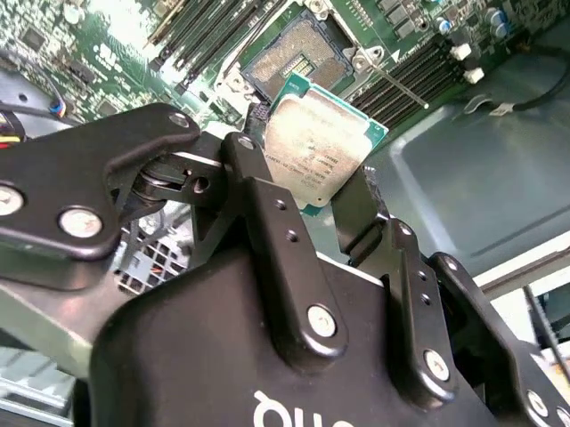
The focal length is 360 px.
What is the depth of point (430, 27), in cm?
22.9
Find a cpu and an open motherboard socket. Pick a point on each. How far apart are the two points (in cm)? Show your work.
Cpu: at (316, 148), depth ≈ 14.6 cm
Open motherboard socket: at (299, 54), depth ≈ 23.3 cm
Offset across the image ≈ 7.8 cm
Depth offset = 23.3 - 14.6 = 8.7 cm
Distance = √(offset across the image² + depth offset²) = √(7.8² + 8.7²) = 11.7 cm
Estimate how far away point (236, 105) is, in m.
0.257
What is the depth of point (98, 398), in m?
0.051
